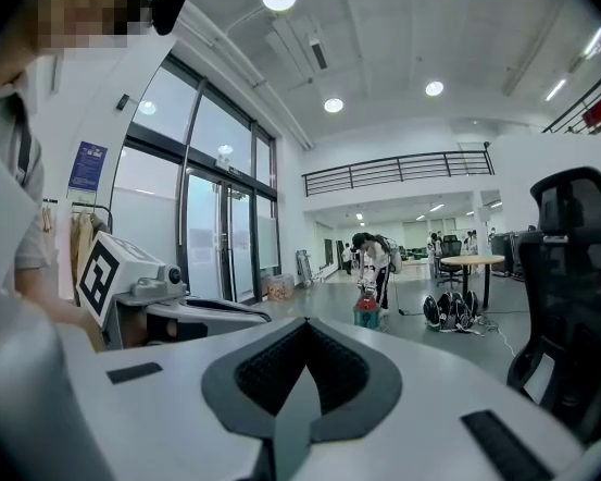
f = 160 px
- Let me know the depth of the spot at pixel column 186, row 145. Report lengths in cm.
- 199 centimeters or so.
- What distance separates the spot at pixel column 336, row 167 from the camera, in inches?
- Depth: 198 inches.
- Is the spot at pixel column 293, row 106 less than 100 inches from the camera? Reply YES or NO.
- NO
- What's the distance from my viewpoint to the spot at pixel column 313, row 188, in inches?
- Around 210 inches.
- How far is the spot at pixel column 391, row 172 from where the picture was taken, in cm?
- It's 437 centimeters away.
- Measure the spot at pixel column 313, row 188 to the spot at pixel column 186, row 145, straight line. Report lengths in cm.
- roughly 400 centimeters
